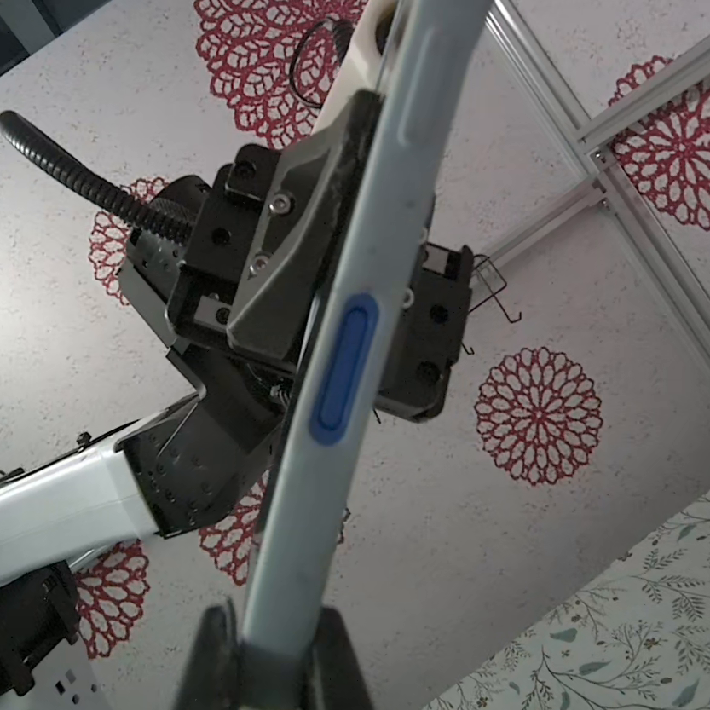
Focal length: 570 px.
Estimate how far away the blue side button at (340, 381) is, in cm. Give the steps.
Physical span ≈ 2.1 cm
Opposite edges: (323, 441), (366, 294)
Apparent span = sqrt((366 - 323)^2 + (441 - 294)^2) = 153 px
Depth = focal length * physical span / apparent span = 570 * 2.1 / 153 = 7.8 cm
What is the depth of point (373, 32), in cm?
21.1
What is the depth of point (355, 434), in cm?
8.3
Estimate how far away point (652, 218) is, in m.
0.753
